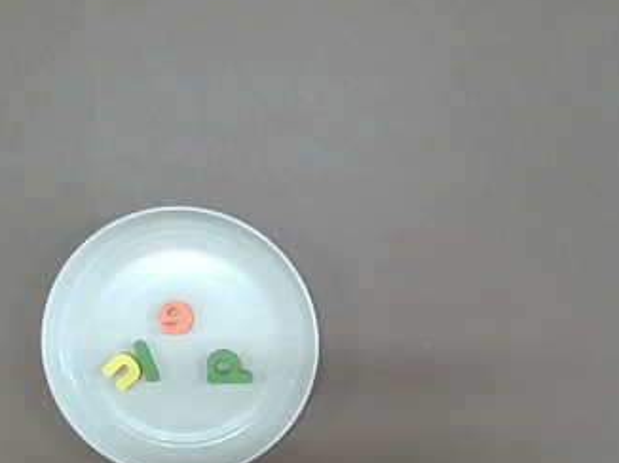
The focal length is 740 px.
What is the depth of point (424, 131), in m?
0.534
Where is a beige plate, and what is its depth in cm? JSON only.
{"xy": [183, 429], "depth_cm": 55.5}
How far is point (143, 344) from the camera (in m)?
0.546
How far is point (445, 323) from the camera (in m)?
0.554
